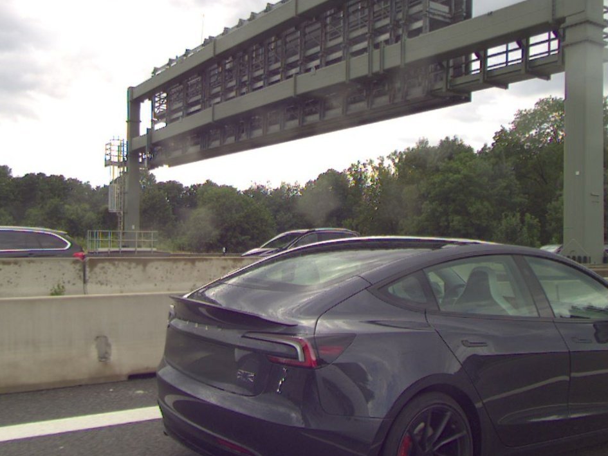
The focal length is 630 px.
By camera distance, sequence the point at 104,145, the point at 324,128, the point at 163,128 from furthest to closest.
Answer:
the point at 104,145 → the point at 163,128 → the point at 324,128

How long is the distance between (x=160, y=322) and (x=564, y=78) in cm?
1395

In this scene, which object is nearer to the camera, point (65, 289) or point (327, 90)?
point (65, 289)

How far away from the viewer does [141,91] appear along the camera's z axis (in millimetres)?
34949

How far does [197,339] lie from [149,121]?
34.0 m

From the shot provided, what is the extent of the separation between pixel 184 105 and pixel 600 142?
22331 millimetres

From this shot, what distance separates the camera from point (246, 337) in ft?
9.06

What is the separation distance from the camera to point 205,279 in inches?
120

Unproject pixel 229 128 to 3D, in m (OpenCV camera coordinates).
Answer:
(-3.49, -4.44, 29.11)

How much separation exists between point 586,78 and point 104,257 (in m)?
11.3

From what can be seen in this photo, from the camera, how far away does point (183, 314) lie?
3756 millimetres

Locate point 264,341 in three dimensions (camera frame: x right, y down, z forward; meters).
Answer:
(-0.18, 0.48, 2.76)

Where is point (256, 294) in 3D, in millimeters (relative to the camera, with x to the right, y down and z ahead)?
(-223, 295, 2904)

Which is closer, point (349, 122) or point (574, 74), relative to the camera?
point (574, 74)

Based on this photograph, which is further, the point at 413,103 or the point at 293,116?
the point at 293,116

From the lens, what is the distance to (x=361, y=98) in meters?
23.6

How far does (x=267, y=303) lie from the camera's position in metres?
2.87

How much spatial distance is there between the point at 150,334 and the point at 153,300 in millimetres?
288

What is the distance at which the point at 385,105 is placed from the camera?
21482 millimetres

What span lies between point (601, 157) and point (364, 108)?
878cm

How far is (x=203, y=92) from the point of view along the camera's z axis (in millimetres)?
30630

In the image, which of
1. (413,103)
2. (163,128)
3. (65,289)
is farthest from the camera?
(163,128)

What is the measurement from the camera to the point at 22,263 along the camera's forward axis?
9.63m
